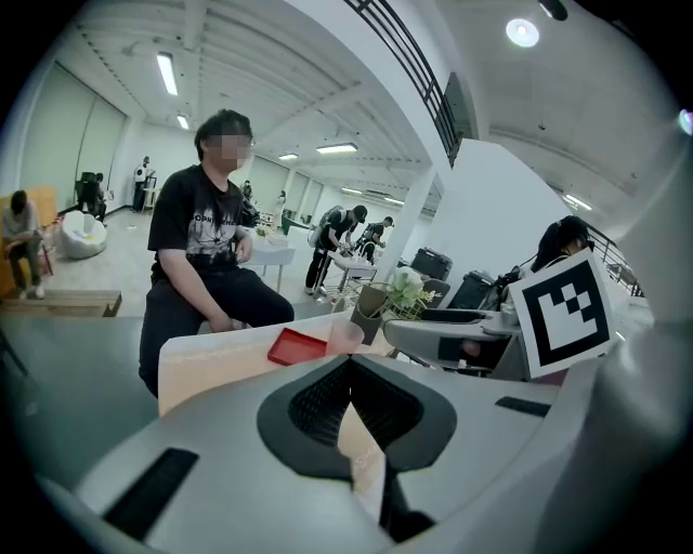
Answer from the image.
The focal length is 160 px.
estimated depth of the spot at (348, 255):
2.24 m.
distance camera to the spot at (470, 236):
2.33 m.
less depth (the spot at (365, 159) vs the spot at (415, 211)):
The spot at (415, 211).
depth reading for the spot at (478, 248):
2.24 m.
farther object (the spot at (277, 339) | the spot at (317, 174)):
The spot at (317, 174).
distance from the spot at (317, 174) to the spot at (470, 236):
4.87 m.
